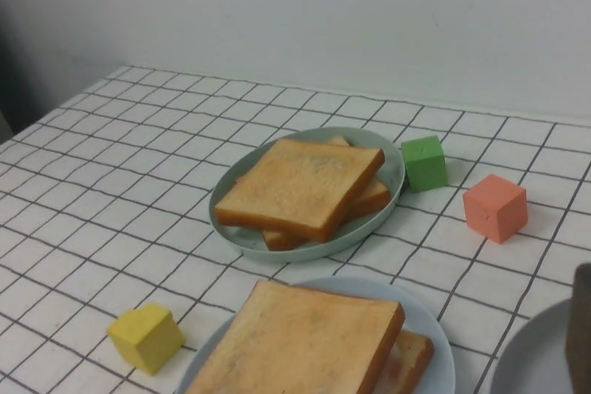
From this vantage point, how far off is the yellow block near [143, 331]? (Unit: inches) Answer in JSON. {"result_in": 19.0}
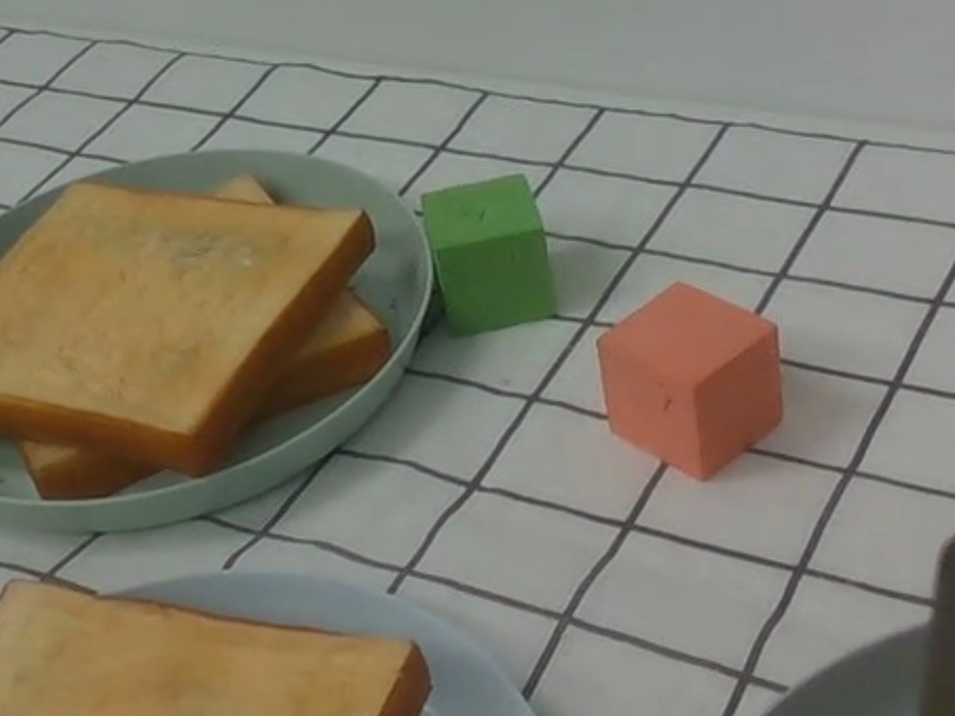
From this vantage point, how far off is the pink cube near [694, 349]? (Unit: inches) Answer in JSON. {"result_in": 20.7}
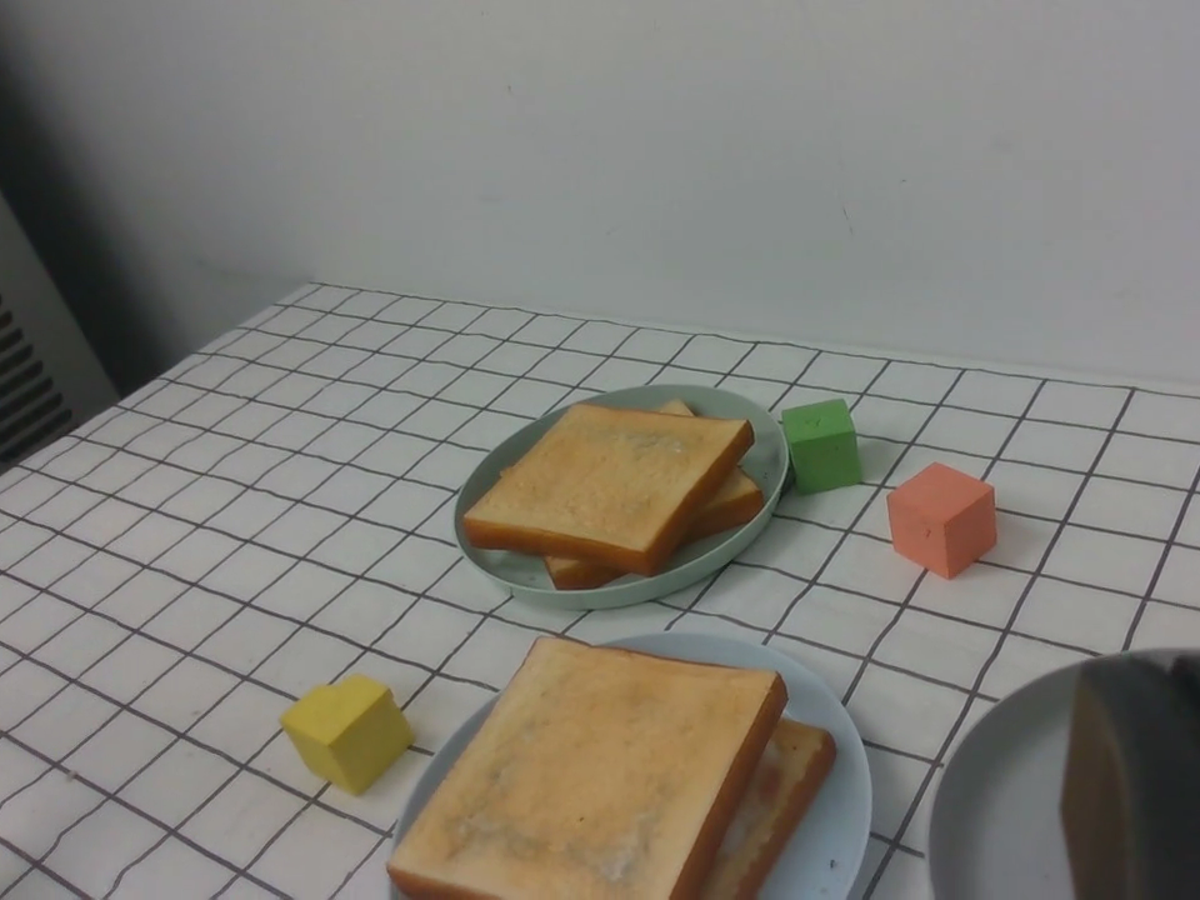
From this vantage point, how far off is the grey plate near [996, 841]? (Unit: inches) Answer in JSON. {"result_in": 16.1}
